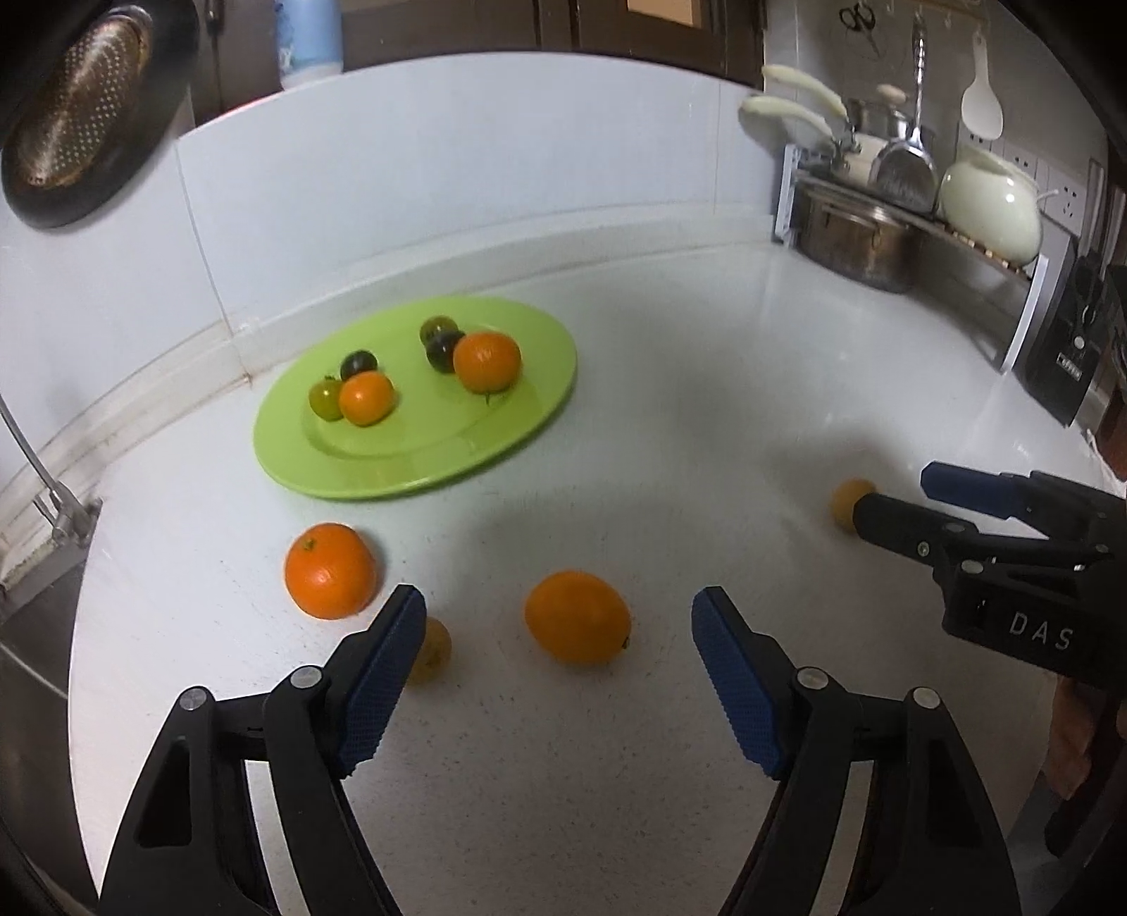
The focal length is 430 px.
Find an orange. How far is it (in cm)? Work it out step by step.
Pixel: (577, 618)
Opposite edges: (543, 580), (613, 657)
Apparent size = √((613 − 543)² + (657 − 580)²) = 104 px
Physical size ≈ 3.5 cm
Depth = focal length × physical size / apparent size = 430 × 3.5 / 104 = 14.5 cm
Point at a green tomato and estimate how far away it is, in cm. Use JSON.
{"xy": [326, 392], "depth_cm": 23.7}
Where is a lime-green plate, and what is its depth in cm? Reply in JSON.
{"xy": [440, 430], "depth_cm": 23.8}
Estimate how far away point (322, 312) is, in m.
0.328
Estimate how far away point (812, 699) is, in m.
0.062
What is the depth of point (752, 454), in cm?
22.2
